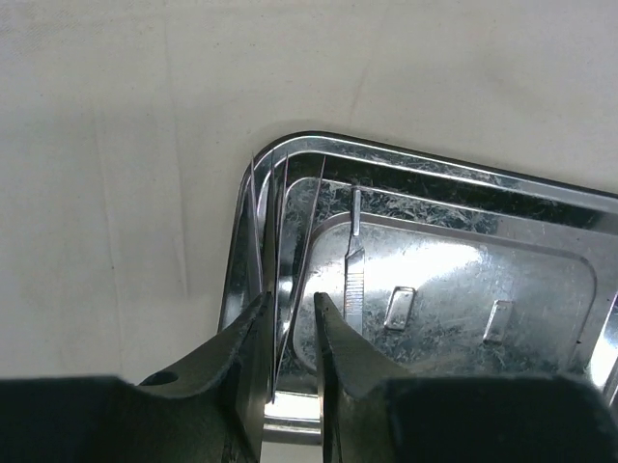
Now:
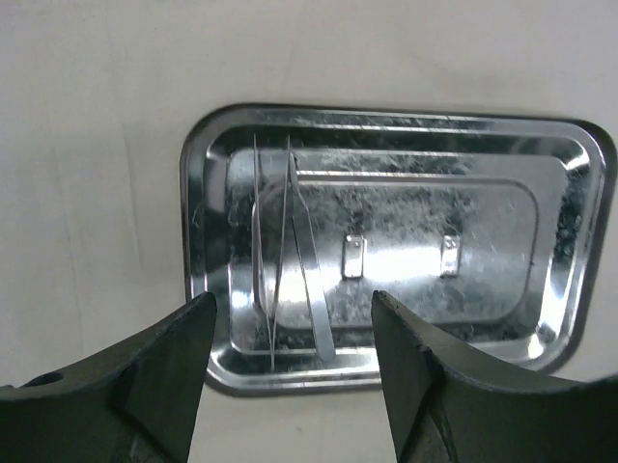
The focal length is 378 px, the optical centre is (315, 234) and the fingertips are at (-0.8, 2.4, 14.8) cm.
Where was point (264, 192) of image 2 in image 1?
[320, 226]
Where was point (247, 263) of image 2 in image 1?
[288, 298]
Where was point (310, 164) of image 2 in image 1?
[375, 205]
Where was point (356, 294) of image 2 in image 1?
[394, 347]
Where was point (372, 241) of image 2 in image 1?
[422, 295]
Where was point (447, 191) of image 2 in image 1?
[509, 255]
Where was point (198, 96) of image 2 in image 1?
[260, 116]
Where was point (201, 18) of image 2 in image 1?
[269, 34]
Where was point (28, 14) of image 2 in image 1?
[81, 26]
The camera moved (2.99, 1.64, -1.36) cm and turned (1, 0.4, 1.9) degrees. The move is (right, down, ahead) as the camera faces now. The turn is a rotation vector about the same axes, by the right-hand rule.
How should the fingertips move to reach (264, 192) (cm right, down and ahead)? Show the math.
Same point in image 1: (320, 226)
Lens distortion: small
Without the rotation = (320, 226) rotated by (-1, -0.4, -1.9) degrees = (317, 232)
Shift in x = 317 - 264 = 53 px
Pixels from centre = 317 - 315 = 2 px
Depth = (focal length * move right - pixels from centre * move ahead) / shift = (378 * 2.99 - 2 * (-1.36)) / 53 = (1130.22 - (-2.72)) / 53 = 1132.94 / 53 = 21.4 cm
Right of the camera = (x - centre x) * depth / focal length = (264 - 315) * 21.4 / 378 = -2.9 cm
Down from the camera = (y - centre y) * depth / focal length = (192 - 234) * 21.4 / 378 = -2.4 cm
Offset = (right, down, depth) - fingertips = (-2.9, -2.4, 21.4) - (-0.8, 2.4, 14.8) = (-2.1, -4.8, 6.6) cm
Is that point where the fingertips would close? no
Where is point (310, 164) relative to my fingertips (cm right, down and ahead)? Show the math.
Same point in image 1: (375, 205)
Lens distortion: small
Without the rotation = (375, 205) rotated by (-1, -0.4, -1.9) degrees = (371, 210)
Shift in x = 371 - 310 = 61 px
Pixels from centre = 371 - 315 = 56 px
Depth = (focal length * move right - pixels from centre * move ahead) / shift = (378 * 2.99 - 56 * (-1.36)) / 61 = (1130.22 - (-76.16)) / 61 = 1206.38 / 61 = 19.8 cm
Right of the camera = (x - centre x) * depth / focal length = (310 - 315) * 19.8 / 378 = -0.3 cm
Down from the camera = (y - centre y) * depth / focal length = (164 - 234) * 19.8 / 378 = -3.7 cm
Offset = (right, down, depth) - fingertips = (-0.3, -3.7, 19.8) - (-0.8, 2.4, 14.8) = (0.5, -6.1, 5.0) cm
Is that point where the fingertips would close? no
